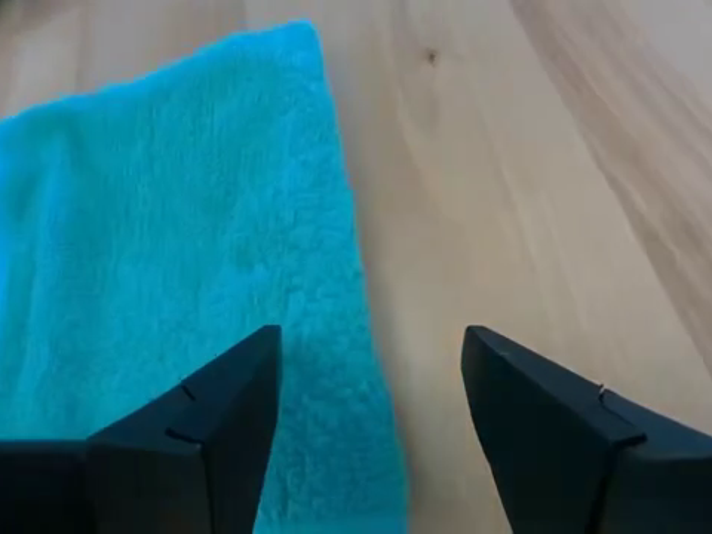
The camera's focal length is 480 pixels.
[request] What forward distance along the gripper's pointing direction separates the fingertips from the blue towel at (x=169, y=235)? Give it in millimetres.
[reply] 56 mm forward.
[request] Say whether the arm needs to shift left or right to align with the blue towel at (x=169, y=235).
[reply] The blue towel at (x=169, y=235)? left.
